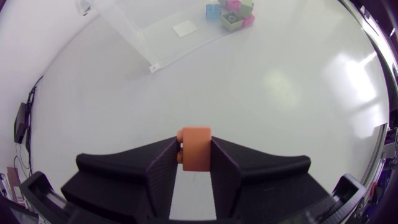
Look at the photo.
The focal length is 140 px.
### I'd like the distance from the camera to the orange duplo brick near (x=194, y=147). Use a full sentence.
The distance between the lens and the orange duplo brick near (x=194, y=147) is 95 millimeters.

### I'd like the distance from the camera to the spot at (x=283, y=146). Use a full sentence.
The distance between the lens and the spot at (x=283, y=146) is 172 millimeters.

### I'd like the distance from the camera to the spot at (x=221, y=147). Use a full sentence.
The distance between the lens and the spot at (x=221, y=147) is 73 millimeters.

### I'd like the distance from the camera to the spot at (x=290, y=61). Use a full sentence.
The distance between the lens and the spot at (x=290, y=61) is 210 millimeters.

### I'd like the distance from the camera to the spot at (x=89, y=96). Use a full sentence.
The distance between the lens and the spot at (x=89, y=96) is 247 millimeters.

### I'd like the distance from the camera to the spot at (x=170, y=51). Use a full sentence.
The distance between the lens and the spot at (x=170, y=51) is 247 millimeters.

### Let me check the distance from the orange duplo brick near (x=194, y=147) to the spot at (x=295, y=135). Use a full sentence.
The segment joining the orange duplo brick near (x=194, y=147) and the spot at (x=295, y=135) has a length of 177 millimeters.

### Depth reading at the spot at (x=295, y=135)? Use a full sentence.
The distance from the camera to the spot at (x=295, y=135) is 173 millimeters.

